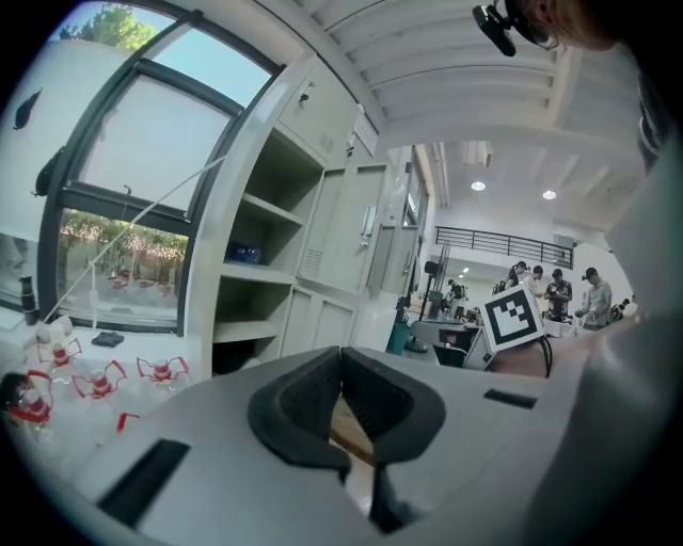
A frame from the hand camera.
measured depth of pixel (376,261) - 1019 millimeters.
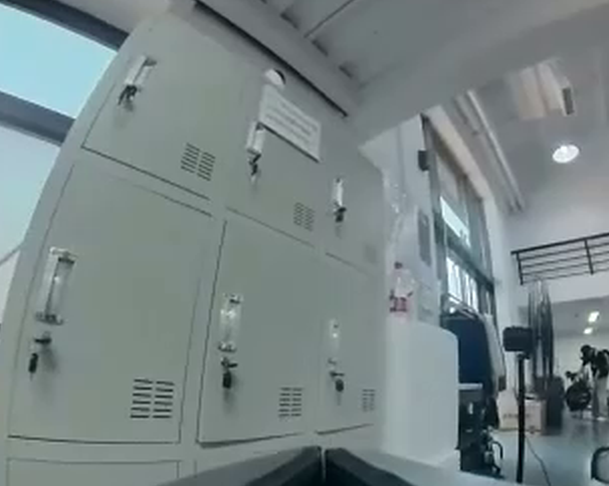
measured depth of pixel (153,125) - 564 millimeters.
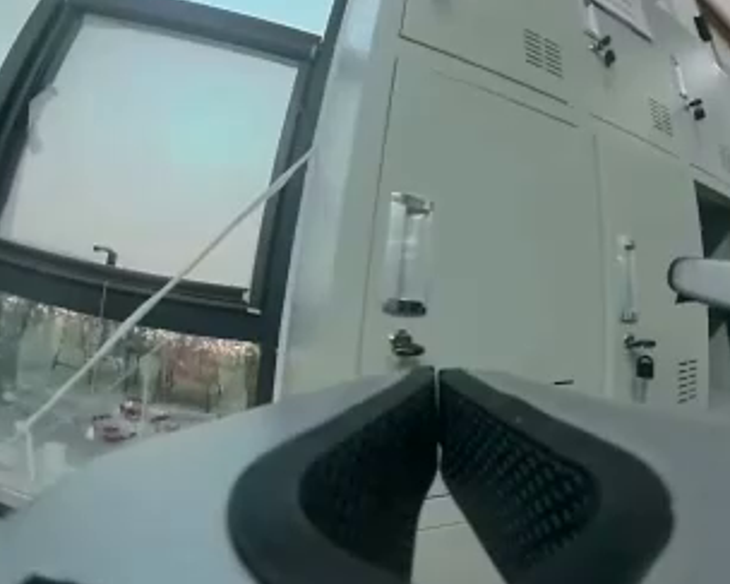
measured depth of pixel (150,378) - 935 millimeters.
